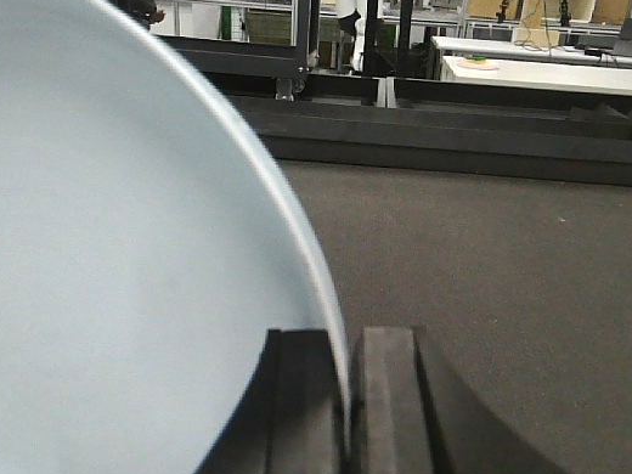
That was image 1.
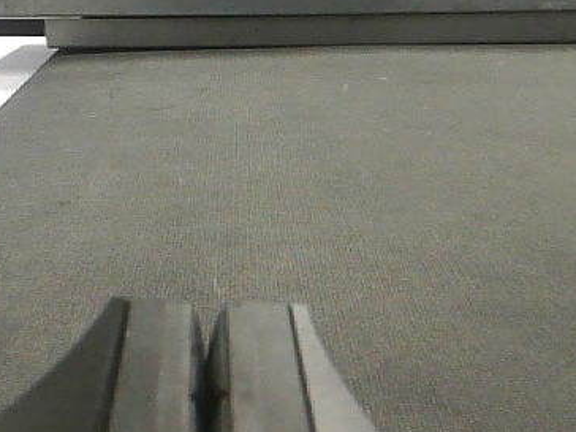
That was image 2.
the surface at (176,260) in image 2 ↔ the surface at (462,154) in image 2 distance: 28 cm.
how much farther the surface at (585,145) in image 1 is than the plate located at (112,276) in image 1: 82 cm.
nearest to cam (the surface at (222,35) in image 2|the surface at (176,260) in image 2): The surface at (176,260) in image 2.
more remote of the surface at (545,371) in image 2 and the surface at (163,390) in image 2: The surface at (545,371) in image 2.
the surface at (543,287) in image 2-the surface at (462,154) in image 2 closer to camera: The surface at (543,287) in image 2.
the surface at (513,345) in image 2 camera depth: 38 cm.
